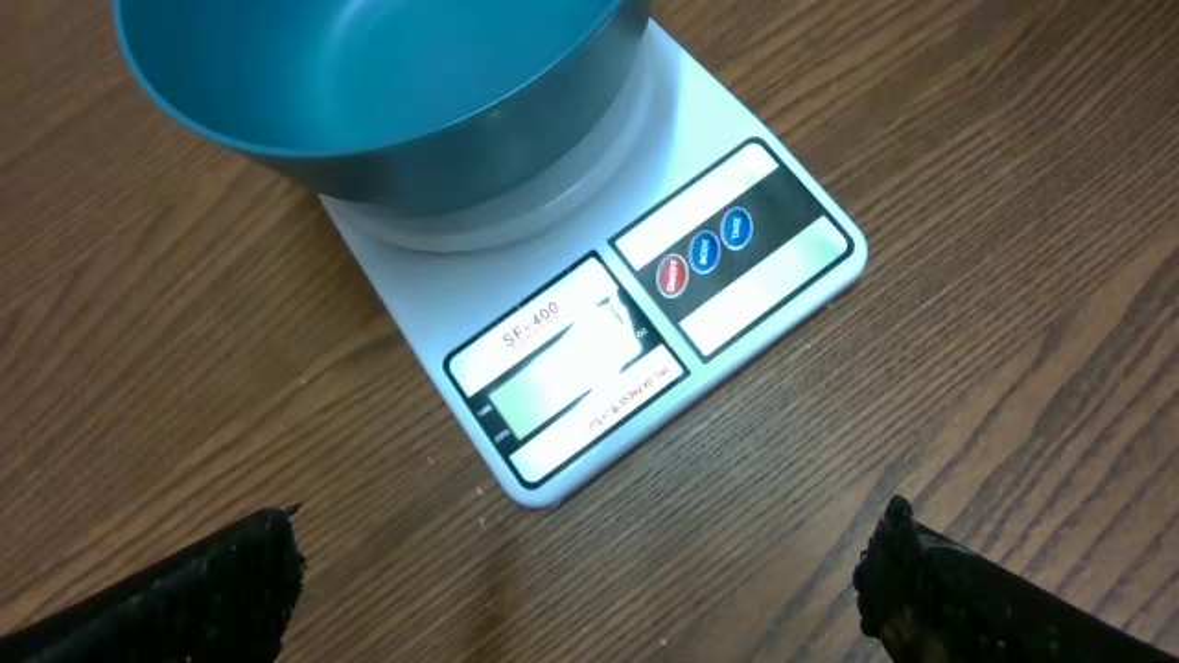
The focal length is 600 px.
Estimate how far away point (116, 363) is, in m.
0.256
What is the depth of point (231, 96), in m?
0.191
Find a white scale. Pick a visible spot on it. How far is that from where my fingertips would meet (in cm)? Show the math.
Where the fingertips would meet: pixel (585, 545), depth: about 9.5 cm
White scale: pixel (583, 295), depth: about 21.1 cm
Ahead = object depth - fingertip depth = 21.1 - 9.5 = 11.6 cm
Right of the fingertips: about -0.2 cm
Down from the fingertips: about -4.7 cm
Distance = sqrt(ahead^2 + right^2 + down^2) = sqrt(11.6^2 + (-0.2)^2 + (-4.7)^2) = 12.5 cm
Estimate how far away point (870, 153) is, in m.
0.233
